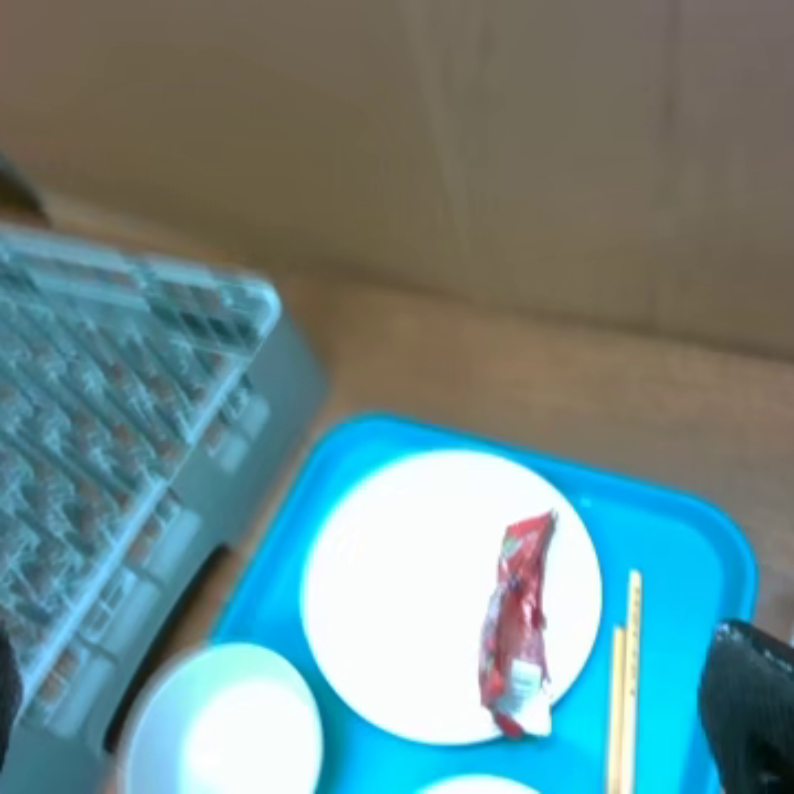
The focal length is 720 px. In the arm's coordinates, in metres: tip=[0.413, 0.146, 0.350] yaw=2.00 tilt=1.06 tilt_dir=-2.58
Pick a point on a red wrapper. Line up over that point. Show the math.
Red wrapper: pixel (517, 698)
Going straight down, the gripper lands: below the image
Error right in the image ~ 0.009 m
Error up in the image ~ 0.067 m
Image right, in the arm's axes = (cos(yaw), sin(yaw)) = (cos(2.00), sin(2.00)) = (-0.416, 0.909)
Image up, in the arm's axes = (-sin(yaw), cos(yaw)) = (-0.909, -0.416)
Move = error right * image right + error up * image up = 0.009 * (-0.416, 0.909) + 0.067 * (-0.909, -0.416) = (-0.065, -0.020) m
Target = tip + move = (0.413, 0.146) + (-0.065, -0.020) = (0.348, 0.126) m
Distance to move = sqrt((-0.065)**2 + (-0.020)**2) = 0.068 m
Already lined up (within 0.02 m)? 0.068 >= 0.02, so no
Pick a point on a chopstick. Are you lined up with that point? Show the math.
Chopstick: pixel (629, 636)
Going straight down, the gripper lands: below the image
Error right in the image ~ 0.076 m
Error up in the image ~ 0.098 m
Image right, in the arm's axes = (cos(yaw), sin(yaw)) = (cos(2.00), sin(2.00)) = (-0.416, 0.909)
Image up, in the arm's axes = (-sin(yaw), cos(yaw)) = (-0.909, -0.416)
Move = error right * image right + error up * image up = 0.076 * (-0.416, 0.909) + 0.098 * (-0.909, -0.416) = (-0.121, 0.028) m
Target = tip + move = (0.413, 0.146) + (-0.121, 0.028) = (0.292, 0.174) m
Distance to move = sqrt((-0.121)**2 + 0.028**2) = 0.124 m
Lined up (within 0.02 m)? 0.124 >= 0.02, so no
